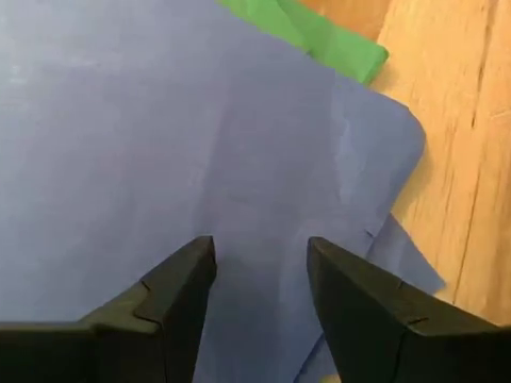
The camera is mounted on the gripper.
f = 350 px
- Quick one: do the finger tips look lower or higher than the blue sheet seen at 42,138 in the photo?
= lower
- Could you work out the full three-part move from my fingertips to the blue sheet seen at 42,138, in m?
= left: 0.078, up: 0.032, forward: 0.029
